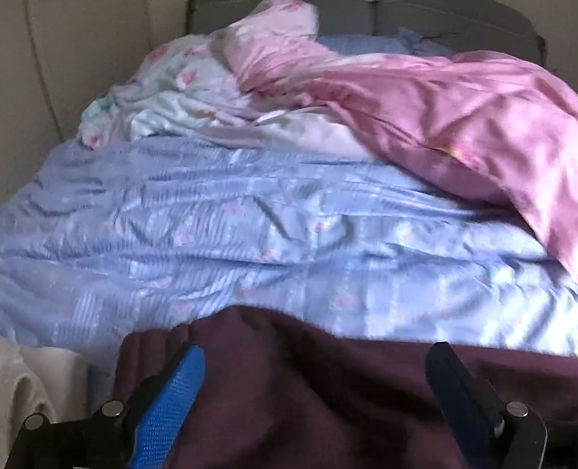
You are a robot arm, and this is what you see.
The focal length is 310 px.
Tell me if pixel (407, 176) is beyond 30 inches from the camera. no
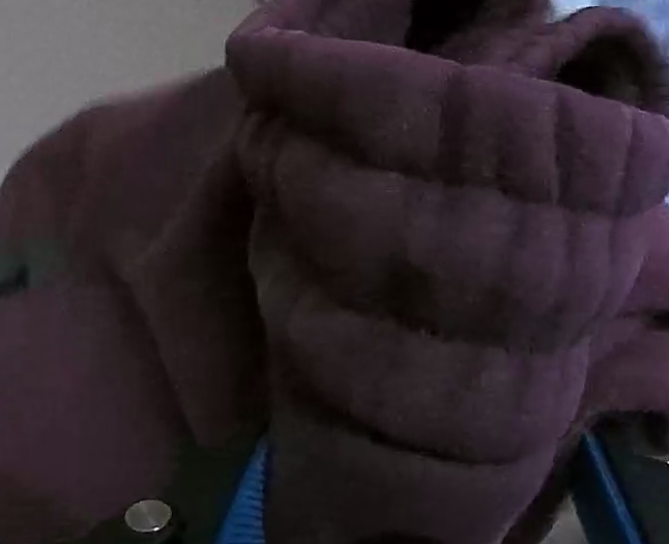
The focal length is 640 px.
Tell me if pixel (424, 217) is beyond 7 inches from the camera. no
